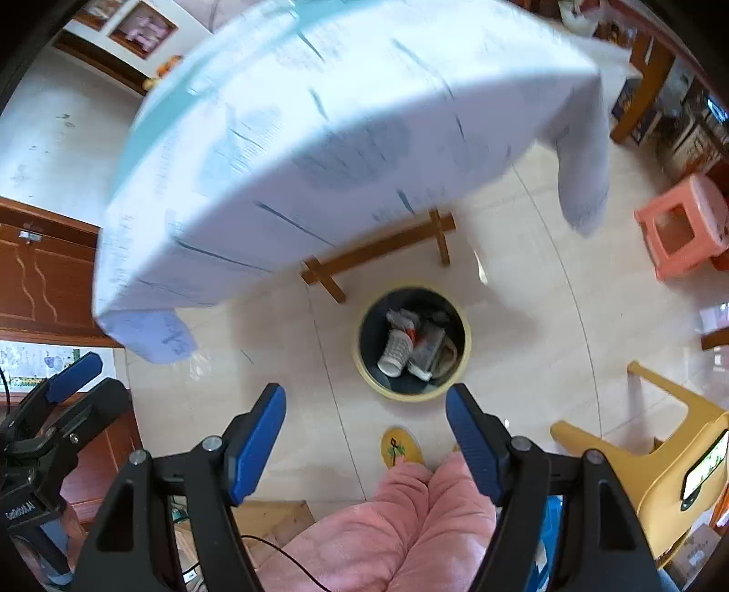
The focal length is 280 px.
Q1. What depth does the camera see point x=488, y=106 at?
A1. 5.7 in

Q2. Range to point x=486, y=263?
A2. 28.8 in

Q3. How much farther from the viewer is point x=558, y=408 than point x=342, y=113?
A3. 18.4 in

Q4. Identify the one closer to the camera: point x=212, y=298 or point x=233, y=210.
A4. point x=233, y=210

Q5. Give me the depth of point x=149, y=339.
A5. 15.4 in

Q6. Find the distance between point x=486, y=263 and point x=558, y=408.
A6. 18.6 in

